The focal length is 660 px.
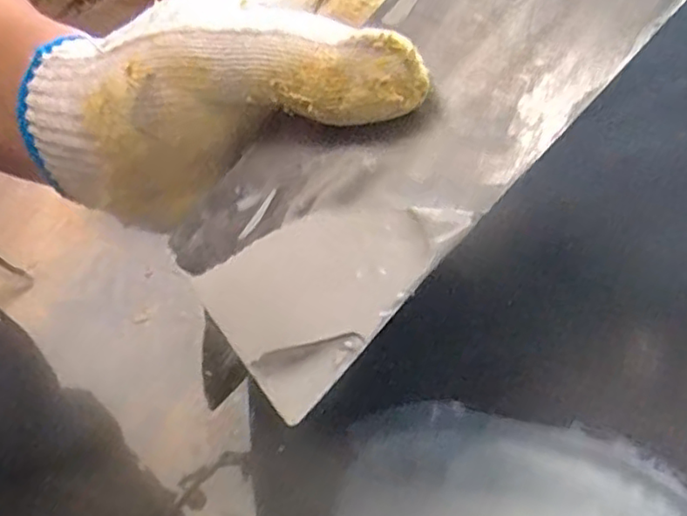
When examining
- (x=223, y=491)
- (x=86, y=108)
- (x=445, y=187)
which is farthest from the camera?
(x=223, y=491)

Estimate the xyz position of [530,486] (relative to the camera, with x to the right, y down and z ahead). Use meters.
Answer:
(0.061, 0.073, 0.217)

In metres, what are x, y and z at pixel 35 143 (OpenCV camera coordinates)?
(-0.112, -0.042, 0.242)

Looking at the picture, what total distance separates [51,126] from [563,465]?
20.4cm

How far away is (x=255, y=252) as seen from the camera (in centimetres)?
18.3

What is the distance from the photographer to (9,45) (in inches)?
11.53

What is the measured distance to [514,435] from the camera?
224mm

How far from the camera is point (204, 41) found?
17.7 cm

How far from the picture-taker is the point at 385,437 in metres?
0.24

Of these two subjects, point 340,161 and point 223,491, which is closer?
point 340,161

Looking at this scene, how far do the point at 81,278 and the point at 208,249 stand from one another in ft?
4.89

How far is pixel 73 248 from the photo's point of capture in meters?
1.60

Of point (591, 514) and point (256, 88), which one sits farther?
point (591, 514)

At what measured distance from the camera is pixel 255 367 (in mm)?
168

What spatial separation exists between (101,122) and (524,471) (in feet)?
0.57

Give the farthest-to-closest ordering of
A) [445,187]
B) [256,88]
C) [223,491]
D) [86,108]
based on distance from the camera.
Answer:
[223,491] > [86,108] > [256,88] > [445,187]

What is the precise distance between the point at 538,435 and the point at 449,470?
32mm

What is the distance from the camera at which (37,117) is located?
0.23 metres

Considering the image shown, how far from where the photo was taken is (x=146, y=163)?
8.08 inches

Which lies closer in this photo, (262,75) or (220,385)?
(262,75)

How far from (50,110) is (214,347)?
0.33m

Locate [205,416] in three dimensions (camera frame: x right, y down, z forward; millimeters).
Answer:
(-287, 327, 1421)
